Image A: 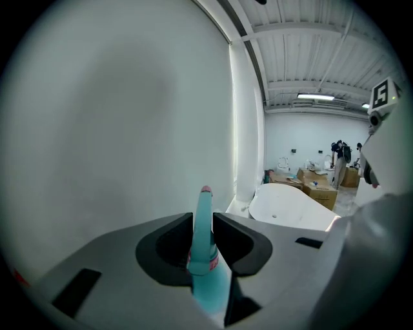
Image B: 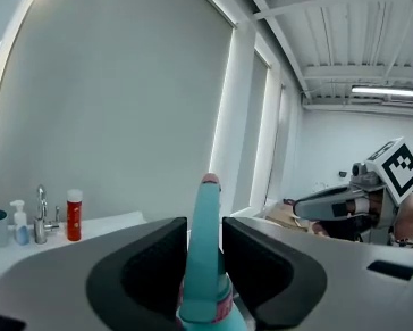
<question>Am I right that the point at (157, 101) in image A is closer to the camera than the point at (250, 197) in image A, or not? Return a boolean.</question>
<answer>true</answer>
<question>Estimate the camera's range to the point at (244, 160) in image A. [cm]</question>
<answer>93.9</answer>
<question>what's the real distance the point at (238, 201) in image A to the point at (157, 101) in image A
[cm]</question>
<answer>115.3</answer>
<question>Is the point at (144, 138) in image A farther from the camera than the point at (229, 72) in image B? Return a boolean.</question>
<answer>false</answer>
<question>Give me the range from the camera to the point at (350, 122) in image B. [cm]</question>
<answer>312.9</answer>
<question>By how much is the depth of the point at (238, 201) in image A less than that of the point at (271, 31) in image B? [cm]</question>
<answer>54.3</answer>
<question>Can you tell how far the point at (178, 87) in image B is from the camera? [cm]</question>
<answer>109.3</answer>
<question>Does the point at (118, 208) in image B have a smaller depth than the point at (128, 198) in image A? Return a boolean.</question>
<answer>false</answer>
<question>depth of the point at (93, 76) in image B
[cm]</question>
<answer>67.2</answer>
